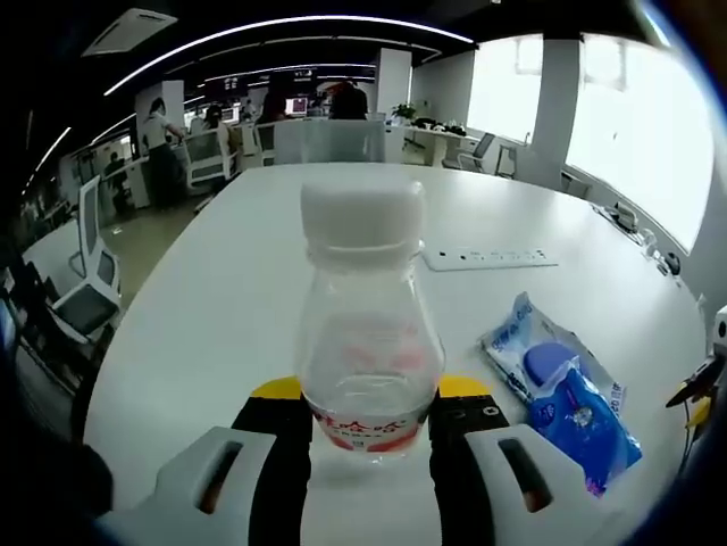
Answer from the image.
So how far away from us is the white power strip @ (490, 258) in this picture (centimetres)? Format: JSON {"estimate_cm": 35.3}
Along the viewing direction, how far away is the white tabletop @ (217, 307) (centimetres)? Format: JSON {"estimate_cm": 23.9}
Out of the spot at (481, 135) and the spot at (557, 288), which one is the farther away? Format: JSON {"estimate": "spot at (481, 135)"}
